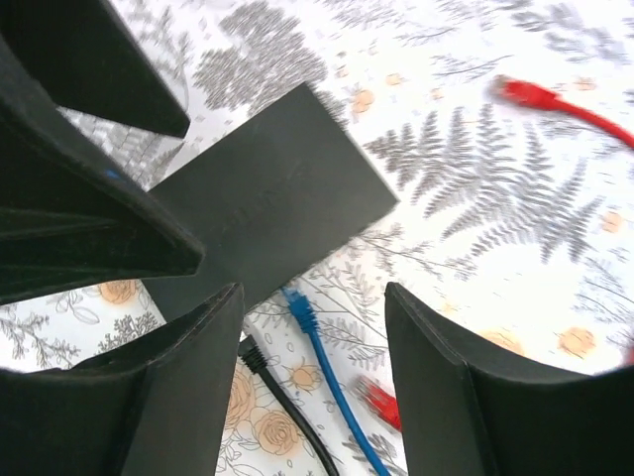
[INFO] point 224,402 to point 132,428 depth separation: 2.3 inches.
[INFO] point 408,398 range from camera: 4.3 inches.
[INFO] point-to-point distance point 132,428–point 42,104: 2.7 inches.
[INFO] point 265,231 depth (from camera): 9.5 inches.
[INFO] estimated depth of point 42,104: 3.2 inches.
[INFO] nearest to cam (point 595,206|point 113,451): Point 113,451.
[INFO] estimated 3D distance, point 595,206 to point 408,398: 8.8 inches.
